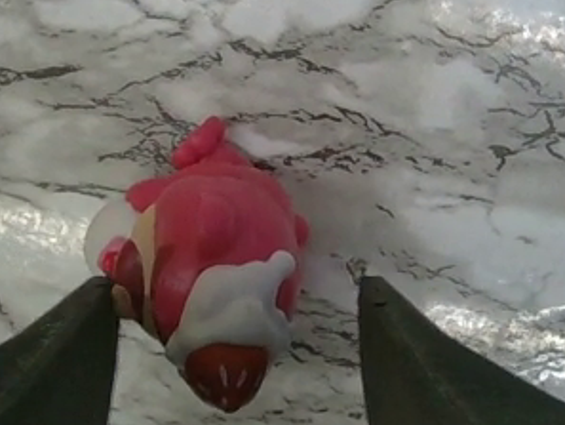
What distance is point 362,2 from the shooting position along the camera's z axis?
166mm

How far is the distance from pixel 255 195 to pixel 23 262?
0.072 meters

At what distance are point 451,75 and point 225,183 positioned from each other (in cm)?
6.0

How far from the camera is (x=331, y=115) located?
17.2 centimetres

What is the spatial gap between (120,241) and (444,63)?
0.081m

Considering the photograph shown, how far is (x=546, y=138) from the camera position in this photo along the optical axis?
170 mm

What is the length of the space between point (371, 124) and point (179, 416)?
8.9 centimetres

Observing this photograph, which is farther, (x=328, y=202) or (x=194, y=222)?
(x=328, y=202)

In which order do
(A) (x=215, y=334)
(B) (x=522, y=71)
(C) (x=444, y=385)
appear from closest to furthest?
(C) (x=444, y=385), (A) (x=215, y=334), (B) (x=522, y=71)

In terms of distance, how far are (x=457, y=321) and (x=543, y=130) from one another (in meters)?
0.049

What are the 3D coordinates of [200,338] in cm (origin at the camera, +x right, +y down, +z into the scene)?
(-1.5, 2.2, 13.3)

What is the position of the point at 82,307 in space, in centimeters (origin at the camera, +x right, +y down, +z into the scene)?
(-3.4, 1.6, 12.6)

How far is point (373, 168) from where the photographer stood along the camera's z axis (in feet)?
0.572

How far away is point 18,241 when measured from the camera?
18.3 centimetres

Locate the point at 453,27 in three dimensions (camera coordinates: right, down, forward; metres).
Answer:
(0.038, -0.041, 0.166)

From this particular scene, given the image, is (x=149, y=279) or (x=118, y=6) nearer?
(x=149, y=279)

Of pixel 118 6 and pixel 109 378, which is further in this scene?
pixel 118 6

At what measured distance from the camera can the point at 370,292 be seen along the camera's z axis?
0.445ft

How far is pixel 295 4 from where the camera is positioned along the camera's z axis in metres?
0.166

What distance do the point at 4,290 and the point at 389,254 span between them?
9.6cm

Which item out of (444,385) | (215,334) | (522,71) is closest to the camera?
(444,385)

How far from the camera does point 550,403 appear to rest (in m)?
0.087

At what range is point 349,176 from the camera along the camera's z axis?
17.5 cm
